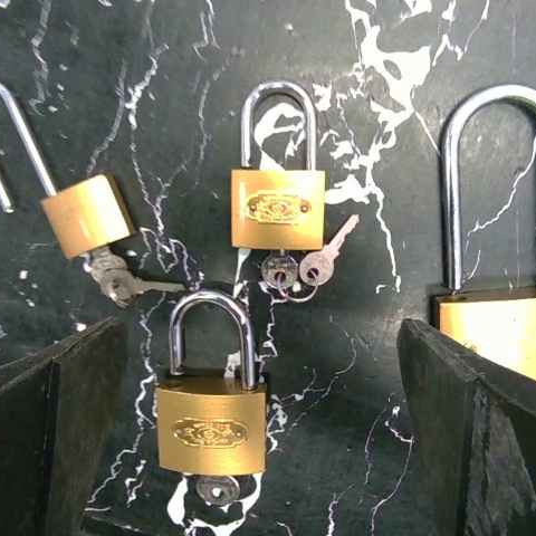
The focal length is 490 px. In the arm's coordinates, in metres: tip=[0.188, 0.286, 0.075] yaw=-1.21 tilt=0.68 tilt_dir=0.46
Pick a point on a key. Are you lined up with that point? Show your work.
Key: pixel (315, 270)
Going straight down, the gripper lands at: (275, 289)
Error right in the image ≈ 0.017 m
Error up in the image ≈ 0.008 m
Image right, in the arm's axes = (cos(yaw), sin(yaw)) = (cos(-1.21), sin(-1.21)) = (0.353, -0.936)
Image up, in the arm's axes = (-sin(yaw), cos(yaw)) = (0.936, 0.353)
Move = error right × image right + error up × image up = 0.017 × (0.353, -0.936) + 0.008 × (0.936, 0.353) = (0.013, -0.013) m
Target = tip + move = (0.188, 0.286) + (0.013, -0.013) = (0.201, 0.273) m
Length of the move = √(0.013² + (-0.013)²) = 0.018 m
Lined up (within 0.02 m)? 0.018 < 0.02, so yes
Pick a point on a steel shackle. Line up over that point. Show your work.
Steel shackle: pixel (203, 296)
Going straight down, the gripper lands at: (275, 289)
Error right in the image ≈ -0.030 m
Error up in the image ≈ -0.003 m
Image right, in the arm's axes = (cos(yaw), sin(yaw)) = (cos(-1.21), sin(-1.21)) = (0.353, -0.936)
Image up, in the arm's axes = (-sin(yaw), cos(yaw)) = (0.936, 0.353)
Move = error right × image right + error up × image up = -0.030 × (0.353, -0.936) + (-0.003) × (0.936, 0.353) = (-0.013, 0.027) m
Target = tip + move = (0.188, 0.286) + (-0.013, 0.027) = (0.175, 0.313) m
Length of the move = √((-0.013)² + 0.027²) = 0.030 m
Already lined up (within 0.02 m)? 0.030 ≥ 0.02, so no
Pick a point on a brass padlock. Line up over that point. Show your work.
Brass padlock: pixel (516, 324)
Going straight down, the gripper lands at: (275, 289)
Error right in the image ≈ 0.096 m
Error up in the image ≈ -0.012 m
Image right, in the arm's axes = (cos(yaw), sin(yaw)) = (cos(-1.21), sin(-1.21)) = (0.353, -0.936)
Image up, in the arm's axes = (-sin(yaw), cos(yaw)) = (0.936, 0.353)
Move = error right × image right + error up × image up = 0.096 × (0.353, -0.936) + (-0.012) × (0.936, 0.353) = (0.023, -0.094) m
Target = tip + move = (0.188, 0.286) + (0.023, -0.094) = (0.211, 0.192) m
Length of the move = √(0.023² + (-0.094)²) = 0.097 m
Already lined up (within 0.02 m)? 0.097 ≥ 0.02, so no
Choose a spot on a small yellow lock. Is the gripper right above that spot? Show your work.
Small yellow lock: pixel (276, 195)
Going straight down, the gripper lands at: (275, 289)
Error right in the image ≈ 0.002 m
Error up in the image ≈ 0.039 m
Image right, in the arm's axes = (cos(yaw), sin(yaw)) = (cos(-1.21), sin(-1.21)) = (0.353, -0.936)
Image up, in the arm's axes = (-sin(yaw), cos(yaw)) = (0.936, 0.353)
Move = error right × image right + error up × image up = 0.002 × (0.353, -0.936) + 0.039 × (0.936, 0.353) = (0.037, 0.012) m
Target = tip + move = (0.188, 0.286) + (0.037, 0.012) = (0.225, 0.298) m
Length of the move = √(0.037² + 0.012²) = 0.039 m
Lined up (within 0.02 m)? 0.039 ≥ 0.02, so no
